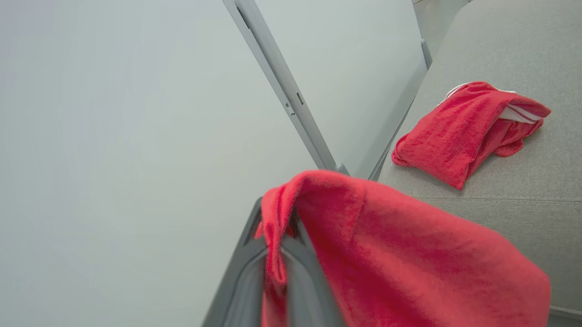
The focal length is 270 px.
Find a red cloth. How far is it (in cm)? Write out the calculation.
Position in the image: (466, 130)
Edges: (441, 102), (489, 154)
Size in the image = √((489 - 441)² + (154 - 102)²) = 71 px
Actual size ≈ 10.7 cm
Depth = focal length × actual size / size in the image = 270 × 10.7 / 71 = 40.7 cm
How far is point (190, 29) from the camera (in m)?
0.511
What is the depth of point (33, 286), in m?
0.358
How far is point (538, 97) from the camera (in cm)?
43.2
